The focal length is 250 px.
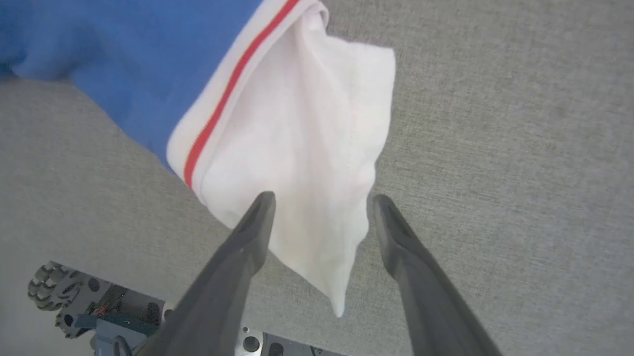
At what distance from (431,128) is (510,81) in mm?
37

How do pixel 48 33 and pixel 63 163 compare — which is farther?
pixel 63 163

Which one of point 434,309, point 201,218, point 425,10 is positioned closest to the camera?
point 434,309

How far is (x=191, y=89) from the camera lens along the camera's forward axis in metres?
0.106

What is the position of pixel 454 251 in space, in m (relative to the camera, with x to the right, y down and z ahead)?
(0.068, 0.037, 0.125)

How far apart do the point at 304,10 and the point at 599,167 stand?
144mm

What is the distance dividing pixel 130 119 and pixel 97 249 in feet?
0.316

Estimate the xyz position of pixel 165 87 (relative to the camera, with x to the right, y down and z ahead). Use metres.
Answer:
(-0.069, -0.041, 0.113)

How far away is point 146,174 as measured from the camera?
0.143m

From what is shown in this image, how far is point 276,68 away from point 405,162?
0.074 m

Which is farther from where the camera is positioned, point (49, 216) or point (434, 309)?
point (49, 216)

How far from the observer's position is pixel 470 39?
4.12 inches

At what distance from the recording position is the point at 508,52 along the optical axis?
0.340 feet

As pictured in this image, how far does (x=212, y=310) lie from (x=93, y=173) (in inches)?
5.76

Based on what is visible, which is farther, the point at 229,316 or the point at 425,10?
the point at 425,10

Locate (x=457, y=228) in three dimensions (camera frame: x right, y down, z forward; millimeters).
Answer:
(68, 25, 122)

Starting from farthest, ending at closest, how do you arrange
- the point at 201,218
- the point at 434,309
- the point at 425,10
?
the point at 201,218, the point at 425,10, the point at 434,309

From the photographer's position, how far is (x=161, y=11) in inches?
4.24

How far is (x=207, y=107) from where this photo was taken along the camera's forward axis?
0.102 m

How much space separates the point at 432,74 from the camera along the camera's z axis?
0.110 metres

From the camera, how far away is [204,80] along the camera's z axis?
0.340ft

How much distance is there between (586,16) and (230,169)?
0.164 metres

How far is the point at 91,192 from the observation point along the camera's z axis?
0.151 metres
